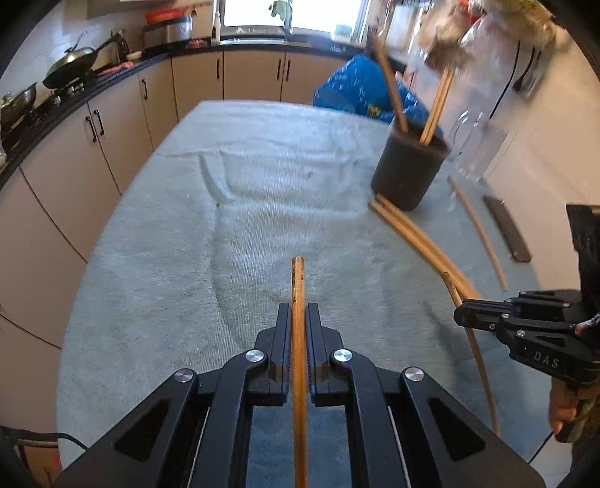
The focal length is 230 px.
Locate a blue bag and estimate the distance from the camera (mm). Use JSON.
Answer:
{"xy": [360, 86], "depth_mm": 597}

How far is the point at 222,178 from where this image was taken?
10.36 inches

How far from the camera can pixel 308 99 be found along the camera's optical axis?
3.939 feet

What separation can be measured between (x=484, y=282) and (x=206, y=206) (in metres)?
0.360

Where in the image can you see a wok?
(71, 64)

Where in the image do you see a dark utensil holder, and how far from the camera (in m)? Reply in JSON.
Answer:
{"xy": [411, 169], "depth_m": 0.231}

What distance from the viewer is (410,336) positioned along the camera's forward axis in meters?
0.183

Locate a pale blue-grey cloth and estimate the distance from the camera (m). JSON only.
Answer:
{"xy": [263, 195], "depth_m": 0.255}

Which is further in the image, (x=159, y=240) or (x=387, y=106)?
(x=387, y=106)

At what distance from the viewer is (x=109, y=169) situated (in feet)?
2.417

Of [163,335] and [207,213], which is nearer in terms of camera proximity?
[163,335]

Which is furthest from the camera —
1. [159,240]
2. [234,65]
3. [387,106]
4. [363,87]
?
[234,65]

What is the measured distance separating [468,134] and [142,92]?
1.382m

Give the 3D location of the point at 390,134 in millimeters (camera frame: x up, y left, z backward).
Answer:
(134, -107, -230)

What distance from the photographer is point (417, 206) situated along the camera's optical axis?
0.960 feet

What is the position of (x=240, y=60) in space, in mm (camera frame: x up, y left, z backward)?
(1098, 336, -969)

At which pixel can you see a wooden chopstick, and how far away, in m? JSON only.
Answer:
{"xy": [298, 278], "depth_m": 0.134}

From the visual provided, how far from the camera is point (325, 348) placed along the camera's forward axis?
7.9 centimetres

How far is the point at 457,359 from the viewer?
0.171 metres

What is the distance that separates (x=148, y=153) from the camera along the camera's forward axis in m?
1.048

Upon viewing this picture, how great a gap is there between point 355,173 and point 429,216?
122 mm

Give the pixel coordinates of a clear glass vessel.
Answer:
(476, 146)

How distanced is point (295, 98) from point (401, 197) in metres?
1.281
